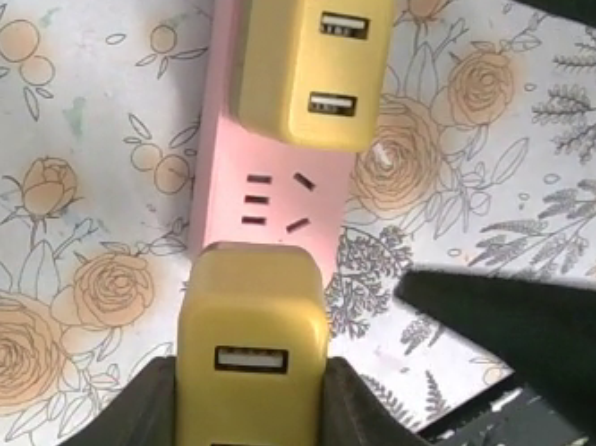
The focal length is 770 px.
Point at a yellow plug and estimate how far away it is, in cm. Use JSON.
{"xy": [255, 330], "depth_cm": 12.9}
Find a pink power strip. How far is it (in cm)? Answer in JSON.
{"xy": [271, 185], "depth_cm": 23.2}
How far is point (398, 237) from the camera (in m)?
0.282
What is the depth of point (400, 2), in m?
0.256
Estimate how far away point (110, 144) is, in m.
0.241
